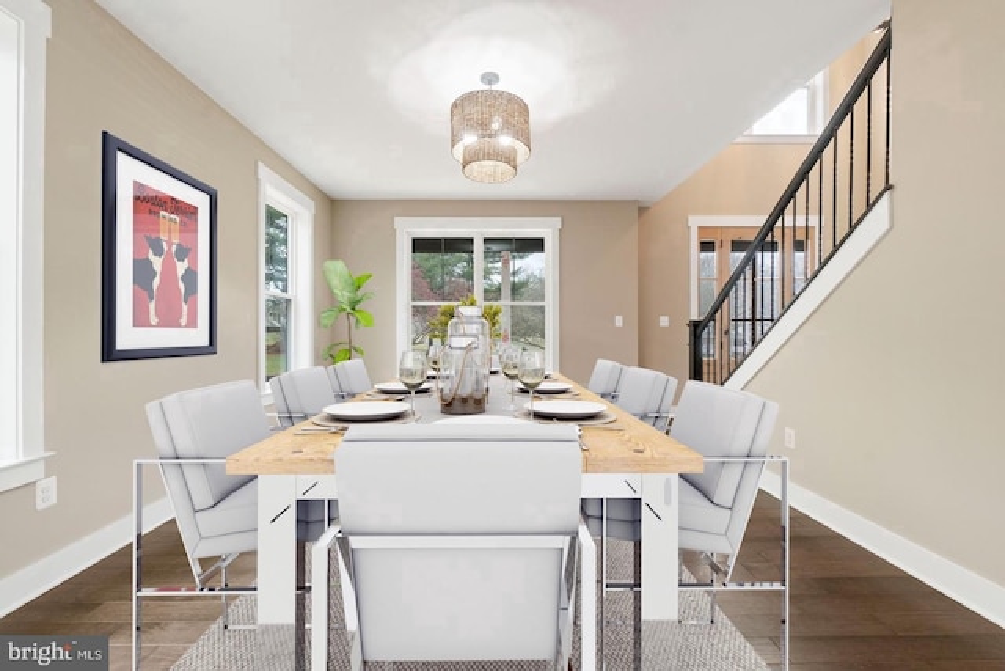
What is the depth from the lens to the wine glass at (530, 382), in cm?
163.1
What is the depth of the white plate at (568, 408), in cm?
159.1
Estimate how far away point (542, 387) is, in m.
2.20
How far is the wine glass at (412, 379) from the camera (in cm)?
174.3
